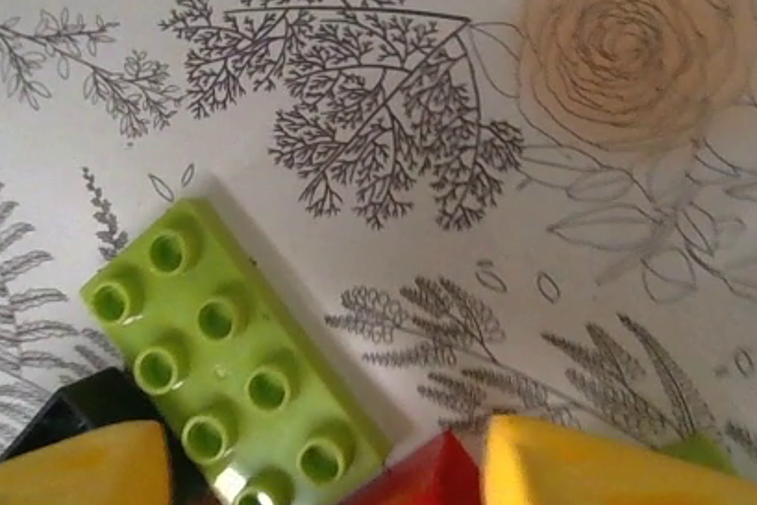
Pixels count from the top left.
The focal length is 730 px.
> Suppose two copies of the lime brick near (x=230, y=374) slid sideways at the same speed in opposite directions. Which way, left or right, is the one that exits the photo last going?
Right
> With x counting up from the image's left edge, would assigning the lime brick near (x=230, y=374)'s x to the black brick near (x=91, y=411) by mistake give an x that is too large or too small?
Too large
